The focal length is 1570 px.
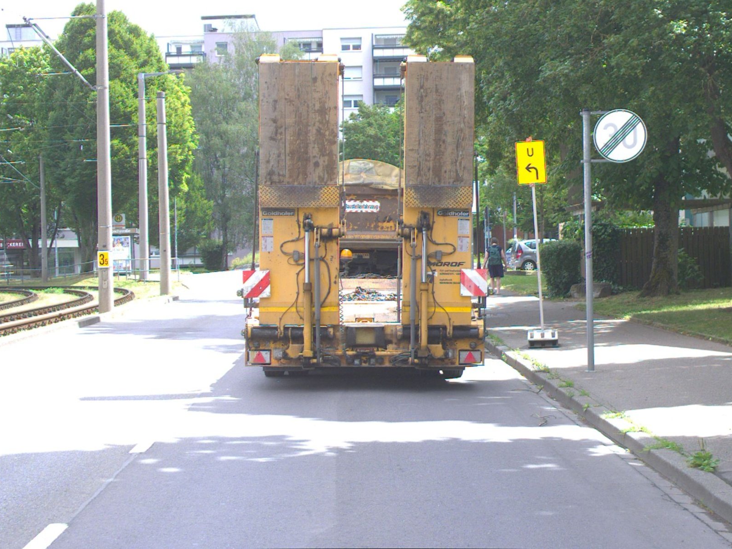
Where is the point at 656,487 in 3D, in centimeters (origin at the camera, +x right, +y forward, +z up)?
(188, 1013, -136)

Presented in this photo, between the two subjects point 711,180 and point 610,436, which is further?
point 711,180

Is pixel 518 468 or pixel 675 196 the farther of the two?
pixel 675 196

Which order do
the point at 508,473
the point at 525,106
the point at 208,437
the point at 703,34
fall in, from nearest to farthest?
the point at 508,473, the point at 208,437, the point at 703,34, the point at 525,106

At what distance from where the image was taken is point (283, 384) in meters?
17.7

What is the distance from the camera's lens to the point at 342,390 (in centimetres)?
1690

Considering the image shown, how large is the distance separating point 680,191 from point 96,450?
23.7m

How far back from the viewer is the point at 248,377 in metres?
18.4

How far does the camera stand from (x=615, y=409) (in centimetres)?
1418

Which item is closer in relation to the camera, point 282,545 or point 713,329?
point 282,545

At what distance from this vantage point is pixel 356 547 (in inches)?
318

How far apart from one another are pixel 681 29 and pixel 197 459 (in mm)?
13483

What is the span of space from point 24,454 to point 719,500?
17.6 ft

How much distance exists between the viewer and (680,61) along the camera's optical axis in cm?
2272

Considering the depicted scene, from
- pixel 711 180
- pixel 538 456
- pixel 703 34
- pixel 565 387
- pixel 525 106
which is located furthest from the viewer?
pixel 711 180

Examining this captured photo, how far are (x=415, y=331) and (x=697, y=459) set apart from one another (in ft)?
18.7

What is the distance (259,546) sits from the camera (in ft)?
26.5

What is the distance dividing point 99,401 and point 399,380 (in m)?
3.94

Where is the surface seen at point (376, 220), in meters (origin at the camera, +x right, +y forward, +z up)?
(0.19, 27.03, 0.92)

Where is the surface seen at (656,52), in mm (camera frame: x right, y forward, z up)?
(4602, 24794, 3487)

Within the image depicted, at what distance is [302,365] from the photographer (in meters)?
16.1

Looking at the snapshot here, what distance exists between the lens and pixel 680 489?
1013cm

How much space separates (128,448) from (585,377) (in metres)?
6.73
